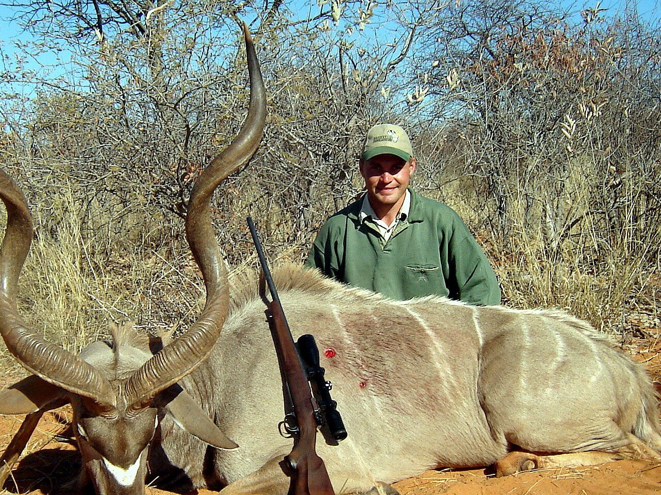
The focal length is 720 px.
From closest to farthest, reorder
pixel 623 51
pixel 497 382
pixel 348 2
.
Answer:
1. pixel 497 382
2. pixel 348 2
3. pixel 623 51

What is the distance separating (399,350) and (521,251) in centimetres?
249

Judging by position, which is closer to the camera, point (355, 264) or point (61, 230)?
point (355, 264)

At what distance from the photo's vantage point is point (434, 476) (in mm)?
3689

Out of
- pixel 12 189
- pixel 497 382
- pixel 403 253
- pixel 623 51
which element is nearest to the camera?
pixel 12 189

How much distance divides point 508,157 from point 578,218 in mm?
981

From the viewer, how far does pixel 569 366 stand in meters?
3.76

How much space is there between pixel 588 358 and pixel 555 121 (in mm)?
3741

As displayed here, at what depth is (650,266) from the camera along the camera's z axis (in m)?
6.12

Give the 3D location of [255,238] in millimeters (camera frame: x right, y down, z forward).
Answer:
(-412, -48, 3924)

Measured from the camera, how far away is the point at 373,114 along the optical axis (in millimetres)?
5991

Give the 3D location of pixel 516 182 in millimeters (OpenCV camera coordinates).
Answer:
(1671, -580, 6593)

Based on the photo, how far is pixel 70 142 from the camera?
5775 mm

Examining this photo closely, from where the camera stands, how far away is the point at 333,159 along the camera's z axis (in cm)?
594

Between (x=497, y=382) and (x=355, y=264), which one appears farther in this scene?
(x=355, y=264)

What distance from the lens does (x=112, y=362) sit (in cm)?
320

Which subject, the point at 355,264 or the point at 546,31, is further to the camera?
the point at 546,31

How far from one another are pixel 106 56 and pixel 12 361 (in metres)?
2.32

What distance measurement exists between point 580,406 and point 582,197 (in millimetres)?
3059

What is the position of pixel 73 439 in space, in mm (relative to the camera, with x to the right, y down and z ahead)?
(-1519, 1137, 4190)

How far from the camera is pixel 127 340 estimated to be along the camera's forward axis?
11.3ft

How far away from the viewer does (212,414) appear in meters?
3.57

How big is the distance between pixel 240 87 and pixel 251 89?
2.39m
